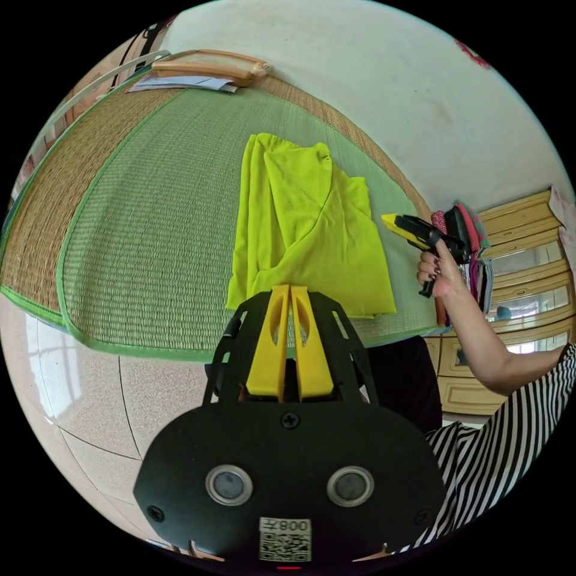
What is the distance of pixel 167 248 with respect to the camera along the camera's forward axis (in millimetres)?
235

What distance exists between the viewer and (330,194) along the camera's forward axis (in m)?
0.387

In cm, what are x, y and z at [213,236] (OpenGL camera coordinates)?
(-14.4, 10.4, -28.2)

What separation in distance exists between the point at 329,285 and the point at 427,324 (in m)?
0.845

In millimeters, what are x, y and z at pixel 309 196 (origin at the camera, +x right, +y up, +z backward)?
(41, 225, -359)

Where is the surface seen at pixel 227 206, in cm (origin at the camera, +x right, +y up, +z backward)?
(-13.0, 17.6, -30.5)

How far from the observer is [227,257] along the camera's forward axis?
0.952 feet

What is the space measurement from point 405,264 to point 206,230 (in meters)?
0.784

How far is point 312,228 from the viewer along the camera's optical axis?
1.107 ft

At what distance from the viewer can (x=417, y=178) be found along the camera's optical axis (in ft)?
3.748

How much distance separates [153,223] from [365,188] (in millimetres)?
626

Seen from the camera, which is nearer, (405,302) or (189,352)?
(189,352)

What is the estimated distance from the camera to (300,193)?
0.351 metres

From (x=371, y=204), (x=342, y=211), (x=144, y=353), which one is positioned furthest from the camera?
(x=371, y=204)

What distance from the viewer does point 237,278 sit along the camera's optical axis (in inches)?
10.62

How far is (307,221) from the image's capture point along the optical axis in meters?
0.338

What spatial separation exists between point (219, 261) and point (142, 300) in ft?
0.484

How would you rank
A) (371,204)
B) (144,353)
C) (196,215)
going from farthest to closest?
(371,204) > (196,215) > (144,353)

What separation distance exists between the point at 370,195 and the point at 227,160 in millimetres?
577

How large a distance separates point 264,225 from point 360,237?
26.6 cm

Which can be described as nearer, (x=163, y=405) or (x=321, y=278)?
(x=321, y=278)

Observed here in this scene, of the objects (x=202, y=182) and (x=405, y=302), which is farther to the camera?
(x=405, y=302)

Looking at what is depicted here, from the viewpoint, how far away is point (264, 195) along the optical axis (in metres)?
0.324
